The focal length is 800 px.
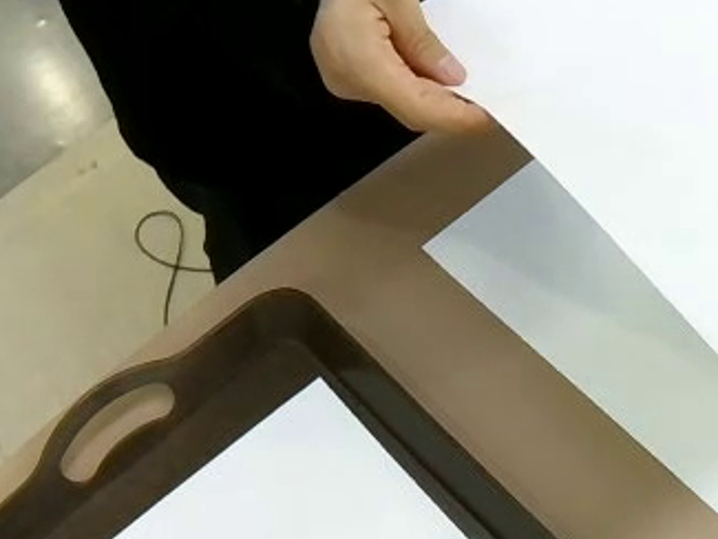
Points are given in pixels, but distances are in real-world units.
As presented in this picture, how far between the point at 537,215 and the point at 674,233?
192 millimetres

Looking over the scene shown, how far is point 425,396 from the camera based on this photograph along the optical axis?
488 mm

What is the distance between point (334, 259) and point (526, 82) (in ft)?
0.641

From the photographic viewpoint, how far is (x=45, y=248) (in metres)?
1.647

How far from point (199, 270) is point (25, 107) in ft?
2.360

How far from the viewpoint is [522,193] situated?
56.2cm

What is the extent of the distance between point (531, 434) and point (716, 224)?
179 millimetres

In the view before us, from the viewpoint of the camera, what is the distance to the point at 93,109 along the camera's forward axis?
1837 mm

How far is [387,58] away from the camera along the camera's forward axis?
1.253 feet

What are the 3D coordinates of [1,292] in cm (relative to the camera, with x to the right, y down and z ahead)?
(-77.0, 3.5, 160.1)

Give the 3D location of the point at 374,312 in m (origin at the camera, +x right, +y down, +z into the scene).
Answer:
(0.010, 0.028, 0.519)

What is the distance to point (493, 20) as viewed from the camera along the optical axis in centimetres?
42.2

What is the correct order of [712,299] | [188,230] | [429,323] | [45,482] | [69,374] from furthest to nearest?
[188,230] → [69,374] → [429,323] → [45,482] → [712,299]

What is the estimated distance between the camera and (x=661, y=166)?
1.245 ft

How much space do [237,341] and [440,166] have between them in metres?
0.198

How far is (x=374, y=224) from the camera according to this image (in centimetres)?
55.4

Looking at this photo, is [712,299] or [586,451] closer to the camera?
[712,299]

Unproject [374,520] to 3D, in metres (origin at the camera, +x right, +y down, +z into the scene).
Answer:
(0.007, 0.143, 0.444)

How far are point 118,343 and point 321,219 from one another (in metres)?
1.078

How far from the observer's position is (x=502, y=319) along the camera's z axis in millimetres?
513

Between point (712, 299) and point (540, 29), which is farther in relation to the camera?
point (540, 29)

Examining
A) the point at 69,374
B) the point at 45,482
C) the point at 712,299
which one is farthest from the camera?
the point at 69,374

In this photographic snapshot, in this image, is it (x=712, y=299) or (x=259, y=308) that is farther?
(x=259, y=308)
